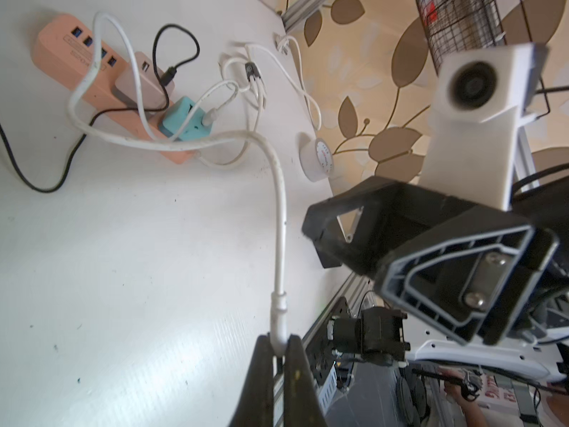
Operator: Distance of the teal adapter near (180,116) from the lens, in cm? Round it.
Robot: About 25 centimetres from the camera.
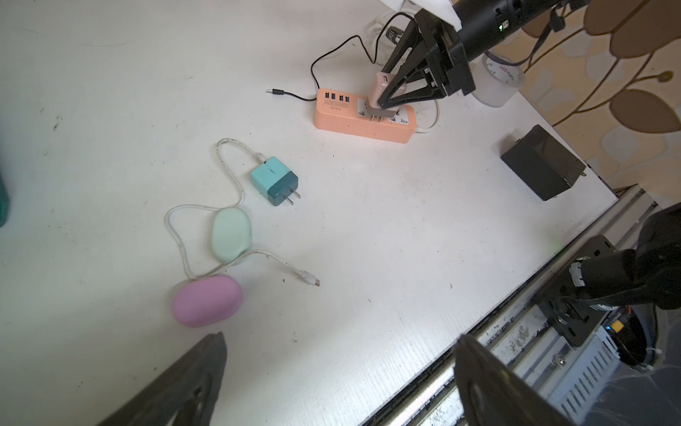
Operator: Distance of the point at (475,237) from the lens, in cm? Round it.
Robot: About 34 centimetres from the camera.
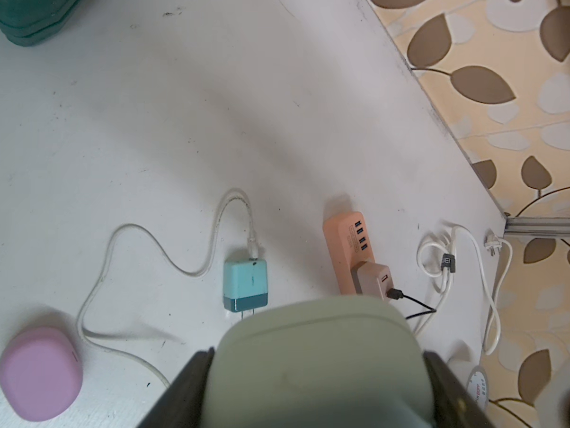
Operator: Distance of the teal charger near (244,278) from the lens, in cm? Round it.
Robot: About 33 centimetres from the camera.
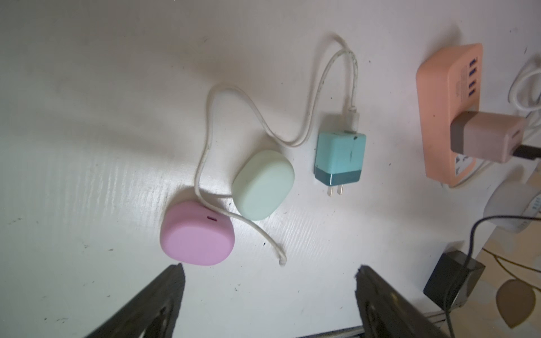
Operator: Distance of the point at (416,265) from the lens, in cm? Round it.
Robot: About 36 centimetres from the camera.
